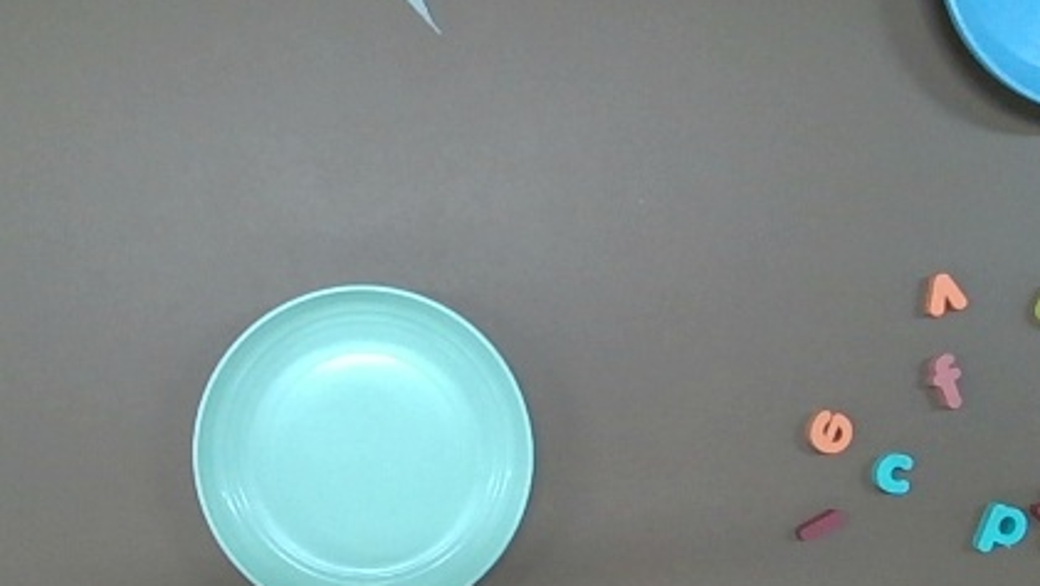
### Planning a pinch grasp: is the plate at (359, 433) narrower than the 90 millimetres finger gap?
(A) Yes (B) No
B

